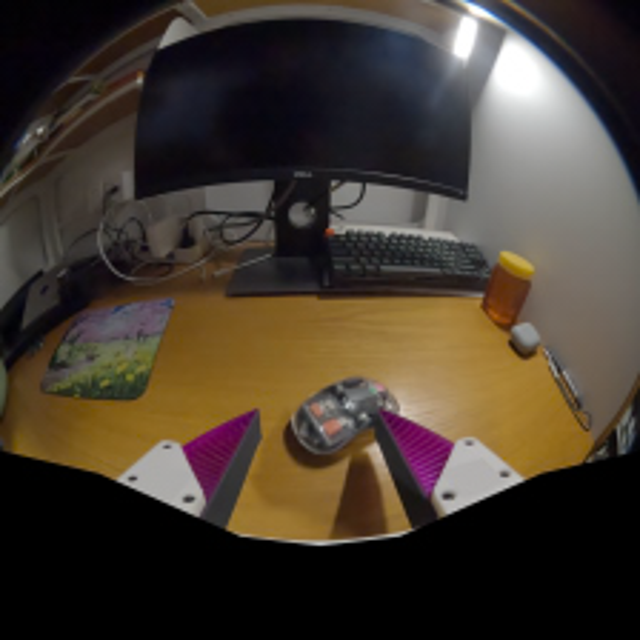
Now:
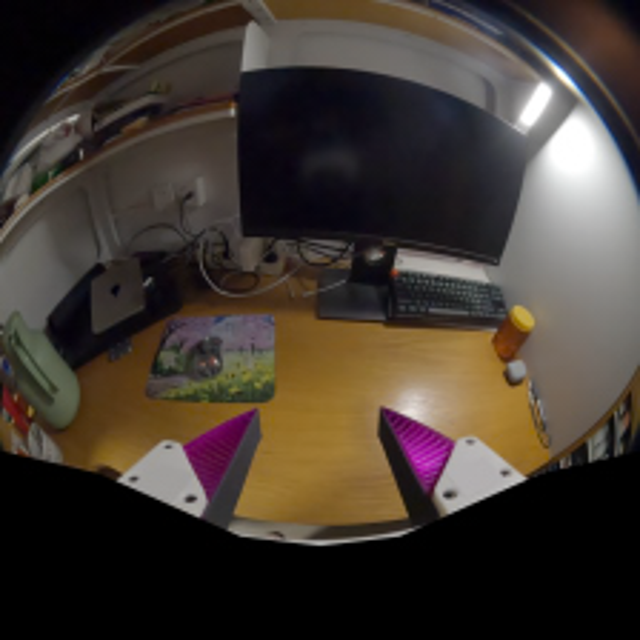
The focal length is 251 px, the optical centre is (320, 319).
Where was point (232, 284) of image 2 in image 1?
[142, 273]
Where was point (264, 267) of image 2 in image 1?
[179, 253]
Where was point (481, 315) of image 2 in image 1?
[458, 273]
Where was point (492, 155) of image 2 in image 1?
[422, 70]
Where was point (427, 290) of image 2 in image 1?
[375, 247]
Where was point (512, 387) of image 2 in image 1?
[525, 359]
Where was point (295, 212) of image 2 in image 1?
[186, 157]
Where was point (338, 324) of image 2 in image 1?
[253, 300]
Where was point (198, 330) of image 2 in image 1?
[96, 321]
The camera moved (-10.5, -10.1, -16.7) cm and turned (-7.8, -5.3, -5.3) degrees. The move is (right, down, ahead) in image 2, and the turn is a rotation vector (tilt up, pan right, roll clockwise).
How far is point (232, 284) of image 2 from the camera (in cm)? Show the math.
Match in image 1: (142, 273)
Lens distortion: too large to triangulate
Depth ≈ 63.3 cm
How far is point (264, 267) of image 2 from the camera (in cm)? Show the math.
Match in image 1: (179, 253)
Lens distortion: too large to triangulate
Depth ≈ 65.2 cm
